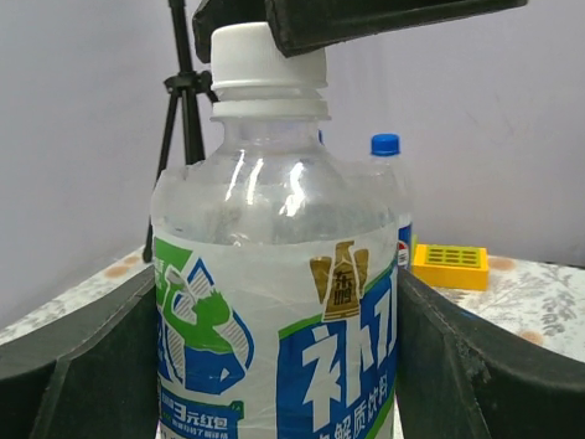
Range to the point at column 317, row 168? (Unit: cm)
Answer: Roughly 11.3 cm from the viewpoint.
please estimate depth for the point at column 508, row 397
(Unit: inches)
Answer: It's about 2.6 in away.
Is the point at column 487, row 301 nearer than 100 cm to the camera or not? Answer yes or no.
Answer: yes
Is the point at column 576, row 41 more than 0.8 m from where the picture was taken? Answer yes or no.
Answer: no
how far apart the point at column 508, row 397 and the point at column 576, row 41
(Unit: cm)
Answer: Approximately 70.9 cm.
